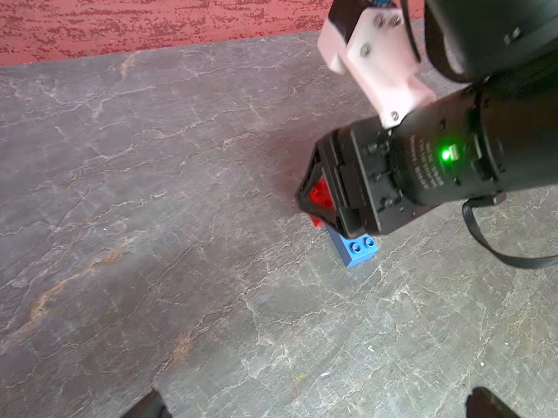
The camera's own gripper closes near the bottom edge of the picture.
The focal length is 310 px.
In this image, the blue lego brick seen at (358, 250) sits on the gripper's right.
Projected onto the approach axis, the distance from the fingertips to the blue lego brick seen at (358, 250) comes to 196mm.
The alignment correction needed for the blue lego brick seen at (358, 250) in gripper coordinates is 40mm right and 62mm down.
